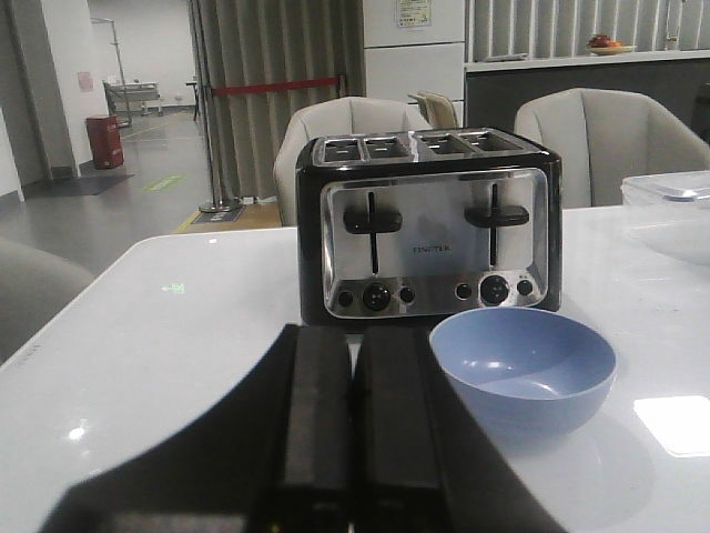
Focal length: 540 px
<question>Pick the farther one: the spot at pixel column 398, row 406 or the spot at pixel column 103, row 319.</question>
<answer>the spot at pixel column 103, row 319</answer>
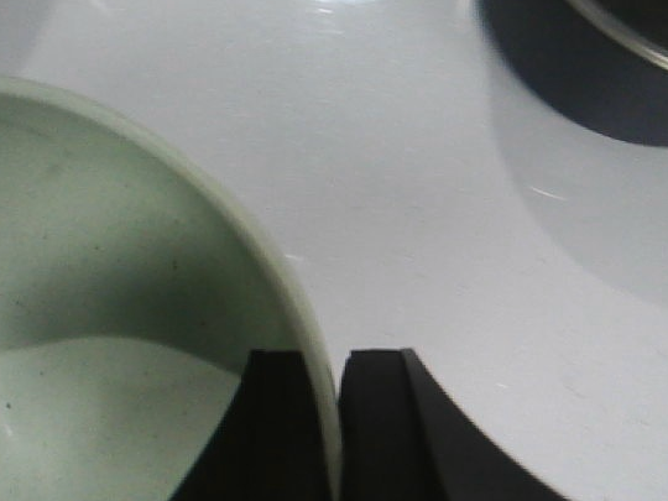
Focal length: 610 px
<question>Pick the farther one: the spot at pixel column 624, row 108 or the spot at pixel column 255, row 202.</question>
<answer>the spot at pixel column 255, row 202</answer>
